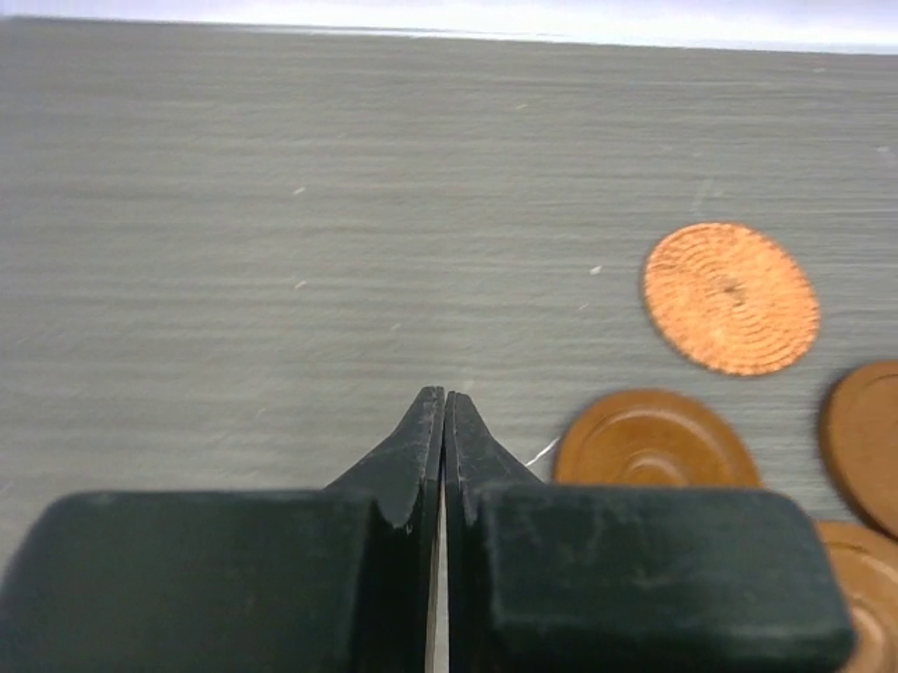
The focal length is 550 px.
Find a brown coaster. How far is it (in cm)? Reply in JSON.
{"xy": [731, 300], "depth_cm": 33.5}
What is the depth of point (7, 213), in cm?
35.4
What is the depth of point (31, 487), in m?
0.28
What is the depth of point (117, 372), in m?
0.31
